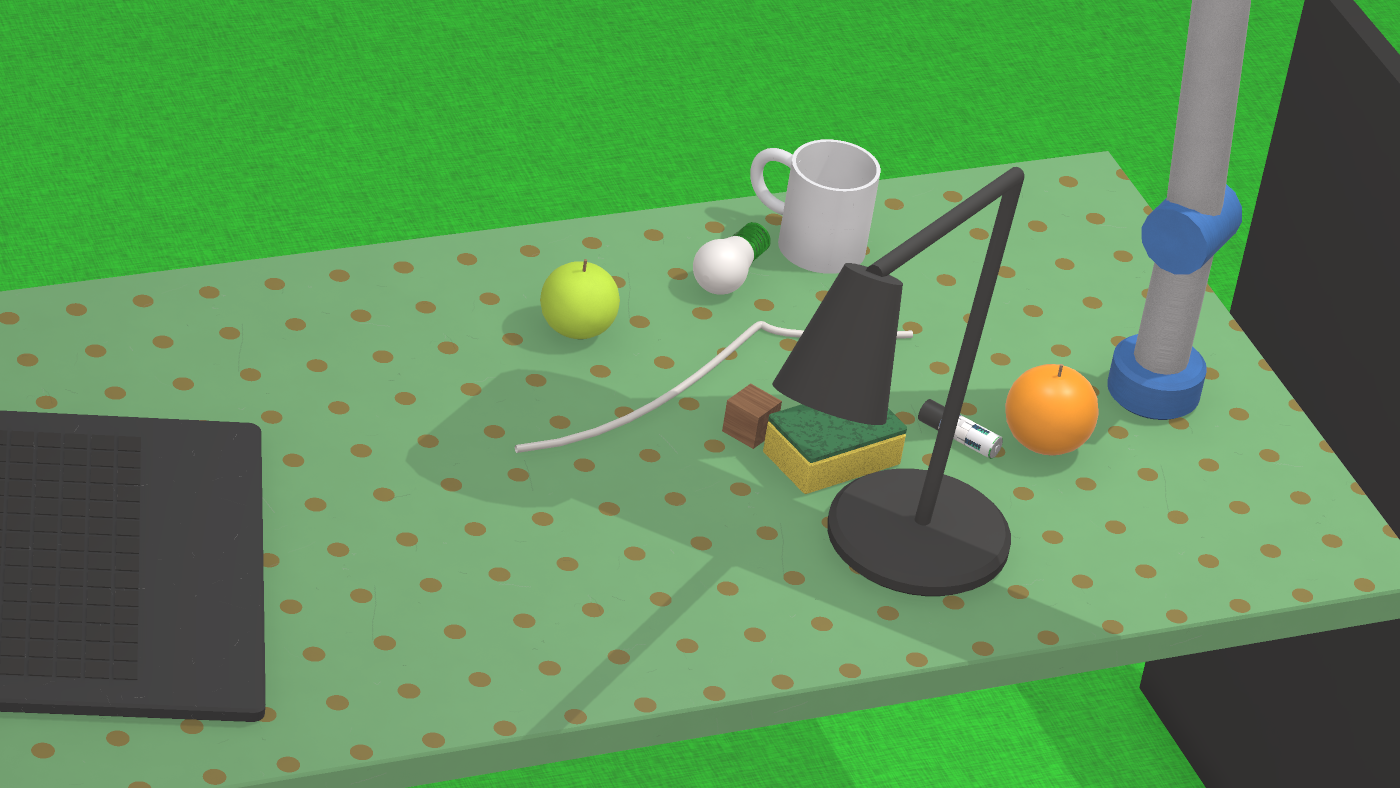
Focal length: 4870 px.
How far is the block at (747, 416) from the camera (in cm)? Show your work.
Actual size ≈ 4.1 cm
Edge pixels: (735, 438), (762, 391)
Size in pixels = sqrt((762 - 735)^2 + (438 - 391)^2) = 54 px
Depth = focal length * actual size / size in pixels = 4870 * 4.1 / 54 = 369.8 cm
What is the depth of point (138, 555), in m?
3.394
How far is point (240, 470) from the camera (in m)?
3.482
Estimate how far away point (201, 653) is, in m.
3.321
